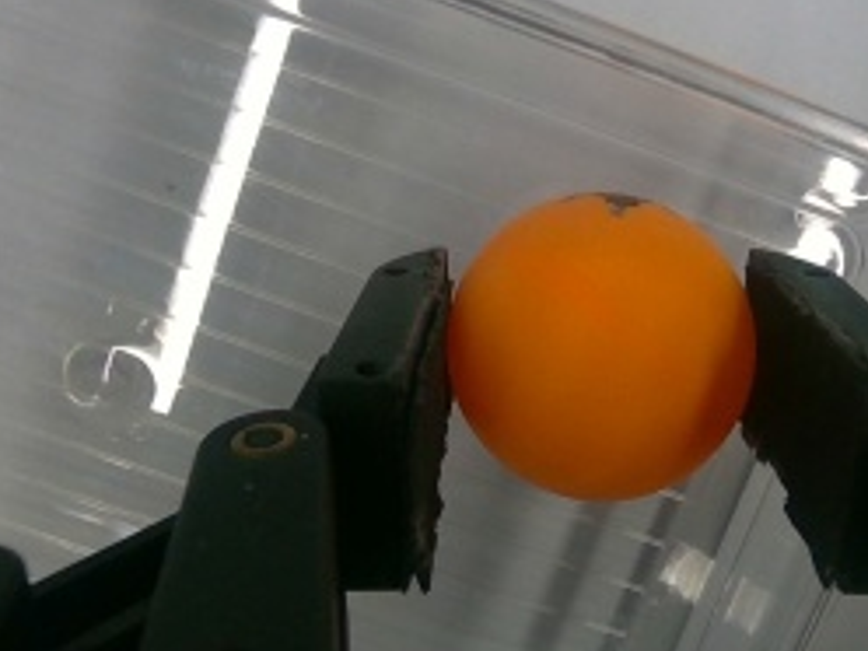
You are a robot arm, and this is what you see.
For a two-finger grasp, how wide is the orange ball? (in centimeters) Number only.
3.4
